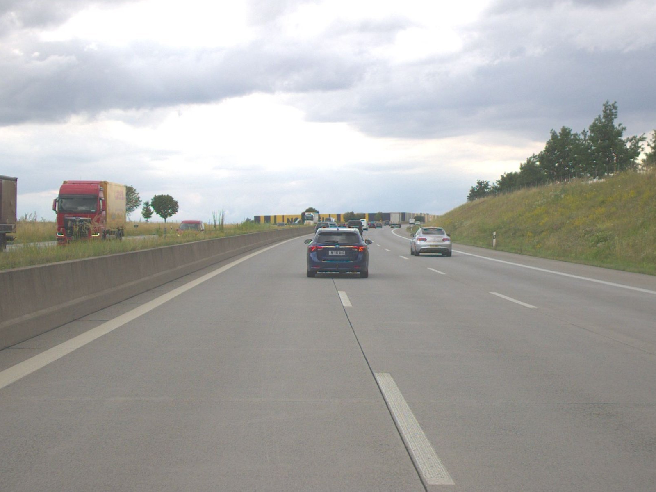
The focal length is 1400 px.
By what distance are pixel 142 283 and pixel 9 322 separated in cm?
1213

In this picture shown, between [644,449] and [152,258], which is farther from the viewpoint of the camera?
[152,258]

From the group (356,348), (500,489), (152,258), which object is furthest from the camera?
(152,258)

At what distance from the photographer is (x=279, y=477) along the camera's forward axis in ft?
27.9

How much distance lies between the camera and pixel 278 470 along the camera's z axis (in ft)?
28.7

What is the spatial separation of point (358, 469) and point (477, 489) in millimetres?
961

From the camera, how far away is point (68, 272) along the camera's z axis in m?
21.1

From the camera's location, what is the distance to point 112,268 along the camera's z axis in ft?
83.8

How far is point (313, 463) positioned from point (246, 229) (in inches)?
2390

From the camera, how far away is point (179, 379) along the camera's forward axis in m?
13.8

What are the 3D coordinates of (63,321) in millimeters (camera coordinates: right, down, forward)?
(-3780, 1078, 20130)

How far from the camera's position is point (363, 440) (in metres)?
9.96

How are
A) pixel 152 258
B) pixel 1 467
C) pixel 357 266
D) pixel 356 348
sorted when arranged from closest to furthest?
pixel 1 467
pixel 356 348
pixel 152 258
pixel 357 266

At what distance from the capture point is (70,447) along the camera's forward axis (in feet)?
31.5

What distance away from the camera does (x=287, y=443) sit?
32.4ft

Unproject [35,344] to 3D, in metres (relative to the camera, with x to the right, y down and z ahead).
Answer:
(-3.63, 1.21, 17.48)

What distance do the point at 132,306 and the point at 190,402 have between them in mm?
13246

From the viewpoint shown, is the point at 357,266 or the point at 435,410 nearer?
the point at 435,410

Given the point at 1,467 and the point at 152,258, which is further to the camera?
the point at 152,258

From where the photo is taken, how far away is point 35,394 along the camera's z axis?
40.6 feet

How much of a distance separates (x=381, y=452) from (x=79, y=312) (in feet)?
41.2

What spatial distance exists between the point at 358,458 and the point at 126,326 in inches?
464

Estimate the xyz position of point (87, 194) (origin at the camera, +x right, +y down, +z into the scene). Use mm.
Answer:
(-13661, -2936, 79914)
